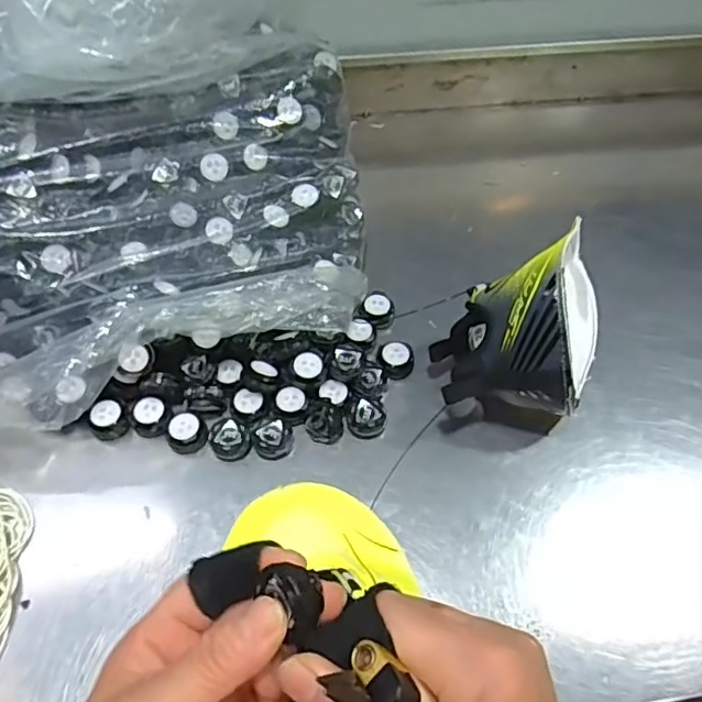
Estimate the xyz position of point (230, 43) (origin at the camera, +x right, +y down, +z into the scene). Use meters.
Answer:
(-0.089, -0.227, 0.456)

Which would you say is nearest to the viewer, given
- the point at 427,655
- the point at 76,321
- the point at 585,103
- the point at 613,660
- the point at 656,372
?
the point at 427,655

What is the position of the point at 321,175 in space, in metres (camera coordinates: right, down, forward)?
(-0.023, -0.136, 0.479)

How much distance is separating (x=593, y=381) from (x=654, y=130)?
1.403 ft

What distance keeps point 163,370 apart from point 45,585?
1.178ft

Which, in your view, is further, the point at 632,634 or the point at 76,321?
the point at 76,321

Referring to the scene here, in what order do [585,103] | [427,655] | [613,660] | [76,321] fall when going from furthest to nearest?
[585,103]
[76,321]
[613,660]
[427,655]

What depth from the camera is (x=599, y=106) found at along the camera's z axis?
0.66 metres

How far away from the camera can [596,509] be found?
414 mm

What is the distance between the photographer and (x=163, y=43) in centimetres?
41.3

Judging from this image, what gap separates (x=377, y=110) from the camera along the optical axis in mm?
623

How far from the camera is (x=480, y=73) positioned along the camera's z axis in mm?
610

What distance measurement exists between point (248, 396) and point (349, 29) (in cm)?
34.4

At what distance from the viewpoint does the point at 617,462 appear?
0.43 m

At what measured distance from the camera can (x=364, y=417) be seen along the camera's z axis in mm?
430

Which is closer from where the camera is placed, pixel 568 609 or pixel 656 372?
pixel 568 609

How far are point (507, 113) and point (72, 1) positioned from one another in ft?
1.46

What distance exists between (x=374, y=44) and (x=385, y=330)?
27.5cm

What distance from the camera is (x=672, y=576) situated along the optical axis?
0.40 meters

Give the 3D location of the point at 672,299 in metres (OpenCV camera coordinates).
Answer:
(0.258, -0.041, 0.496)

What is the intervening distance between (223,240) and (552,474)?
286mm

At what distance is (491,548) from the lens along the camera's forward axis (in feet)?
1.31
